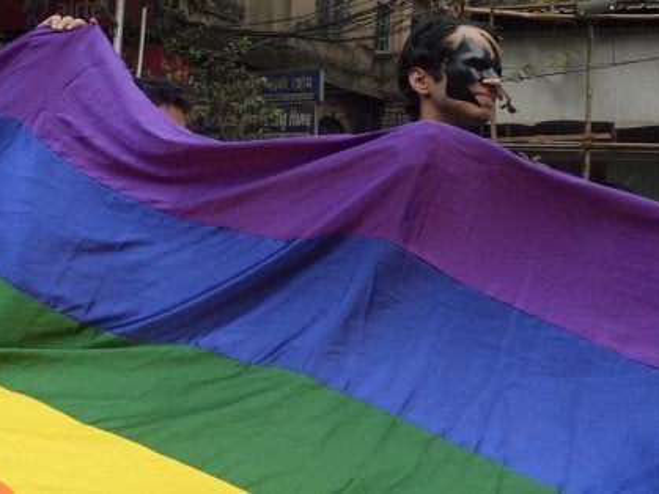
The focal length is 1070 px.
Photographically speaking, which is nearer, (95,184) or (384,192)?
(384,192)

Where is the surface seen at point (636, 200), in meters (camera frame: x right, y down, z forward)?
(0.64, -0.10, 2.26)

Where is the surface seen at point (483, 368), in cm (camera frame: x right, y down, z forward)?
(31, 25, 218)

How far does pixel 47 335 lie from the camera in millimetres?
2517

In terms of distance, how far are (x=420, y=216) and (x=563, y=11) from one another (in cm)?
893

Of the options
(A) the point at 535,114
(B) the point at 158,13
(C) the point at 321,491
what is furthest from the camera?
(A) the point at 535,114

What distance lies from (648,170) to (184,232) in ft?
34.0

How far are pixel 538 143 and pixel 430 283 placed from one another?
8.87 meters

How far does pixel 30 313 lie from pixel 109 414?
0.48m

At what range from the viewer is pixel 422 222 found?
92.2 inches

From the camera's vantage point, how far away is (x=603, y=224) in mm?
2295

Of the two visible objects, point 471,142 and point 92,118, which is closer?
point 471,142

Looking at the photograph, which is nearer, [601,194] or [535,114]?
[601,194]

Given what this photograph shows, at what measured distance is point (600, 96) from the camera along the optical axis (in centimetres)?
1155

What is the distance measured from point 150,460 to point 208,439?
119 mm

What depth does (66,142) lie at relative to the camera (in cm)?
300

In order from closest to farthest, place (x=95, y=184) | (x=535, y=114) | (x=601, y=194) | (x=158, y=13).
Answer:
1. (x=601, y=194)
2. (x=95, y=184)
3. (x=158, y=13)
4. (x=535, y=114)

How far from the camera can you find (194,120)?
8571 millimetres

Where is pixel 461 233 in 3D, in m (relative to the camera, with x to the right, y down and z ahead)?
(0.29, -0.03, 2.34)

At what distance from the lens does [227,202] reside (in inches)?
102

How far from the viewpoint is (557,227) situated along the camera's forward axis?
2.31m

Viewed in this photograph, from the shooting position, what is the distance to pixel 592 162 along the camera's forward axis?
1171cm

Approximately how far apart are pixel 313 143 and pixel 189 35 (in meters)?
8.08
